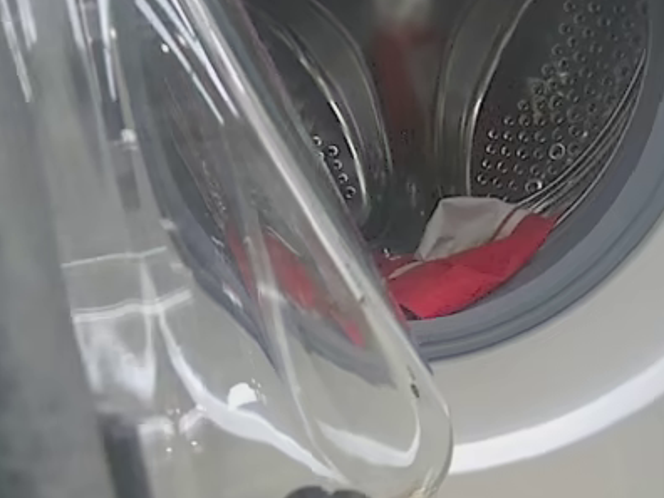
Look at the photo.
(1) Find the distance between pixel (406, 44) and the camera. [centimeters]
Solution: 79.6 centimeters
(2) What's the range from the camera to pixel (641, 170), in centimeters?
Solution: 46.8 centimeters
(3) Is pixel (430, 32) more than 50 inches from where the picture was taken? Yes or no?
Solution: no
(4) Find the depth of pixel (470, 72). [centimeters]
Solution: 79.9 centimeters
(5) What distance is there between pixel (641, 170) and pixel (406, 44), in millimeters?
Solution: 370 millimeters
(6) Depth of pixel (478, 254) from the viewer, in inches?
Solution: 22.1 inches
